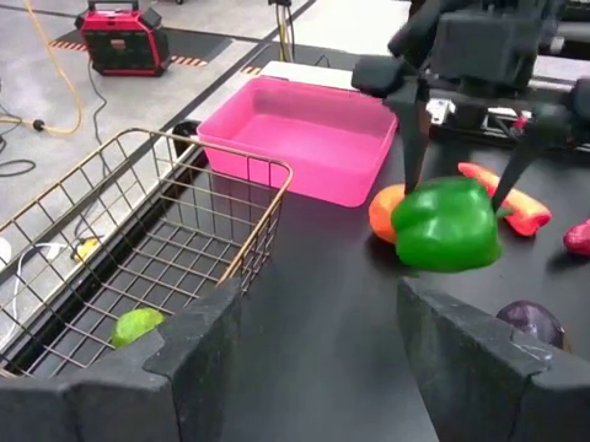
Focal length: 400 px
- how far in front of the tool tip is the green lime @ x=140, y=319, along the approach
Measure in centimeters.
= 22.6
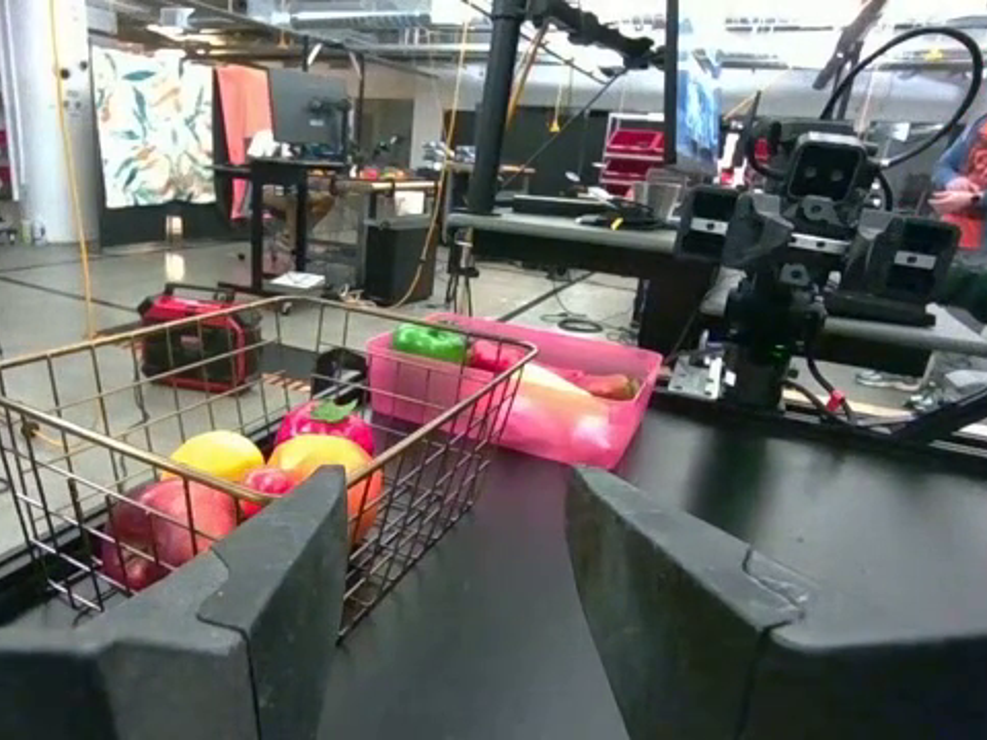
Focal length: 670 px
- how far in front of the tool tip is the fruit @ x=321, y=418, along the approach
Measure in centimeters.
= 33.3
